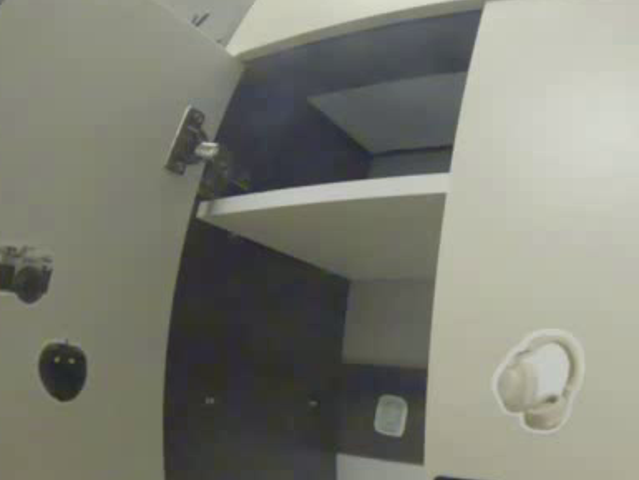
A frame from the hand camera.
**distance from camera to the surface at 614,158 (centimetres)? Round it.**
23 centimetres

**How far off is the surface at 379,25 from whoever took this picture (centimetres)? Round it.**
39 centimetres

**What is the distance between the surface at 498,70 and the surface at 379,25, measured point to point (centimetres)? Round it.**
14 centimetres

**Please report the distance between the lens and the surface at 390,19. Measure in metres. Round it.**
0.38 metres

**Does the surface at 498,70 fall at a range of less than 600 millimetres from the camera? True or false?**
true

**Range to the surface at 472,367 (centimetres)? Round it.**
22 centimetres

